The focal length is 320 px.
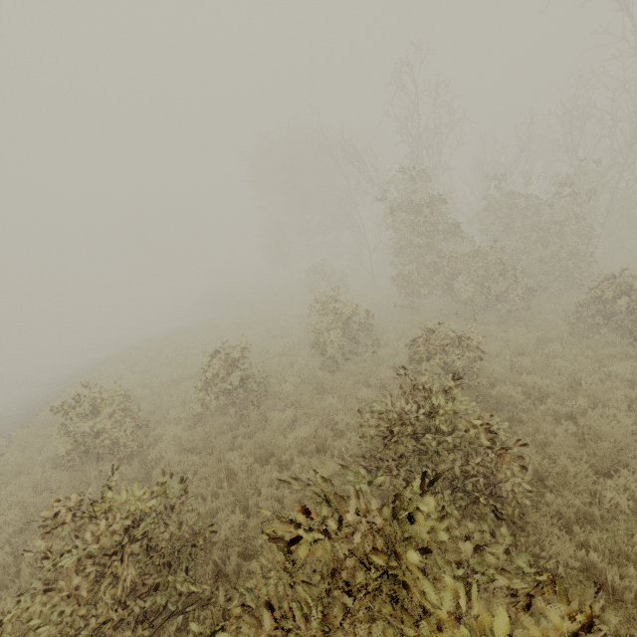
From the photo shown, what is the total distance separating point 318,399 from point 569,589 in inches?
251

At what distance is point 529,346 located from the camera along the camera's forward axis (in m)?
9.58

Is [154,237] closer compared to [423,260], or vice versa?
[423,260]

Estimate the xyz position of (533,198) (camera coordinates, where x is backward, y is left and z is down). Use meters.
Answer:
(-14.60, -9.88, -5.50)

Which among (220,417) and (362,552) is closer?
(362,552)

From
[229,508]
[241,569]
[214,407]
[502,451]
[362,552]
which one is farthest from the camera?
[214,407]

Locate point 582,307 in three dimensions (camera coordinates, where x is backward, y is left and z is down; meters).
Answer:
(-10.59, -8.79, -0.38)

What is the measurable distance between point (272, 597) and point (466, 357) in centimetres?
647

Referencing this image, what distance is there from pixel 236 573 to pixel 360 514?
12.9 ft

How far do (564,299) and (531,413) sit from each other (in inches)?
340

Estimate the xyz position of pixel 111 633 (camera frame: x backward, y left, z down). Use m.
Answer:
(-3.35, 2.17, 3.31)

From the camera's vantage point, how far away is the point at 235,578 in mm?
4793

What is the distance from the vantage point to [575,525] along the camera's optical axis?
4766mm

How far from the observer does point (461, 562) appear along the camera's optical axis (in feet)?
7.91

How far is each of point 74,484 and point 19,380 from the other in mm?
14793

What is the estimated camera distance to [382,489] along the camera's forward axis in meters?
4.77

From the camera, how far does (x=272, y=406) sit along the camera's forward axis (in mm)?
8867

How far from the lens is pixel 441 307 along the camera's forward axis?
15016mm

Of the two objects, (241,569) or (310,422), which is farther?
(310,422)

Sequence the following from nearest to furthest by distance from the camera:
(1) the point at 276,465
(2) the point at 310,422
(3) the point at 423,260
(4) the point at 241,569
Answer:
(4) the point at 241,569 < (1) the point at 276,465 < (2) the point at 310,422 < (3) the point at 423,260
